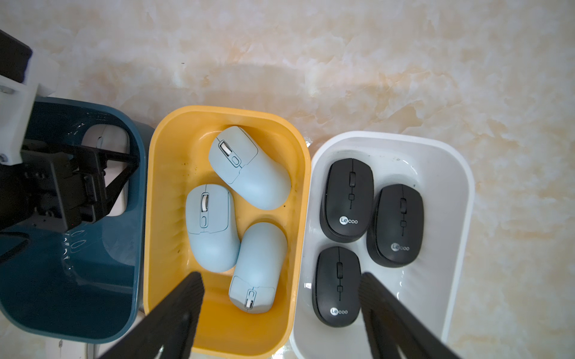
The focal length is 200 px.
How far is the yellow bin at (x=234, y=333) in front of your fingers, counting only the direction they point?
0.069 meters.
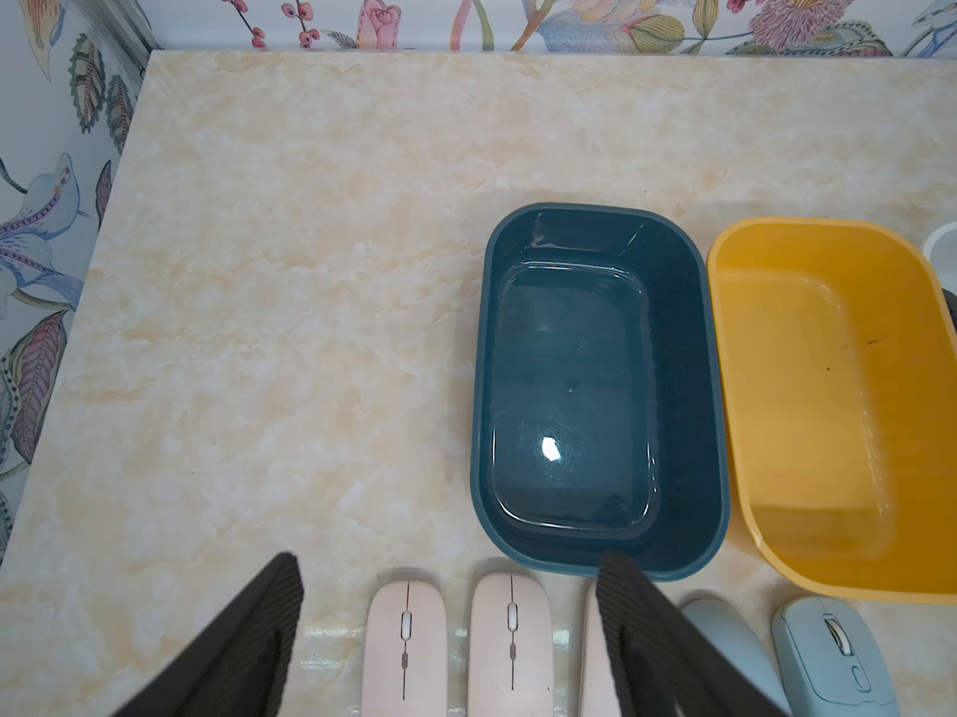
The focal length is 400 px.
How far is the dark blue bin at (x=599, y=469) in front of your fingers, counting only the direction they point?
0.180 meters.
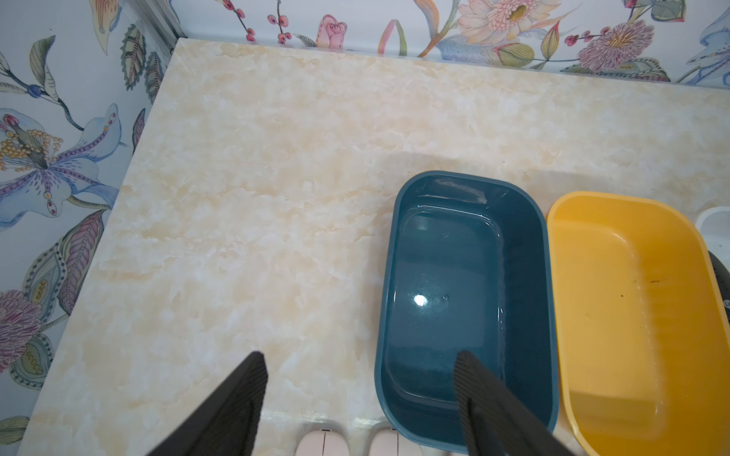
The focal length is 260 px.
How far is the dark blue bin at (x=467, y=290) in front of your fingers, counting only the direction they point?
0.181 meters.
